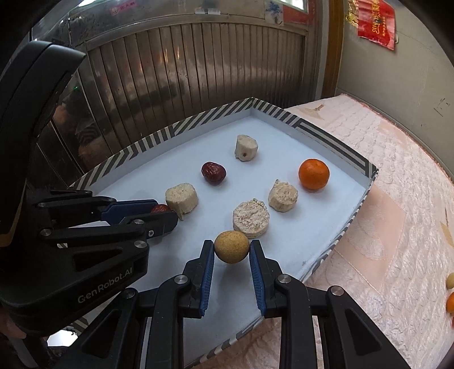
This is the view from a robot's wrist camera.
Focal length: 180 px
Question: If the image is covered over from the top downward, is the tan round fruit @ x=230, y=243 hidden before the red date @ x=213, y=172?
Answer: No

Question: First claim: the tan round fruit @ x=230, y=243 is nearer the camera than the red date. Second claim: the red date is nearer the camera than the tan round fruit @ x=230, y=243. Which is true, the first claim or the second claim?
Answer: The first claim

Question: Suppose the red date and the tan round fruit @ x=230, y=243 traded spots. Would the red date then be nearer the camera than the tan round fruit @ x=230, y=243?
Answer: Yes

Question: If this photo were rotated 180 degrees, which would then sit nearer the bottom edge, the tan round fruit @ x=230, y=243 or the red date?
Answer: The red date

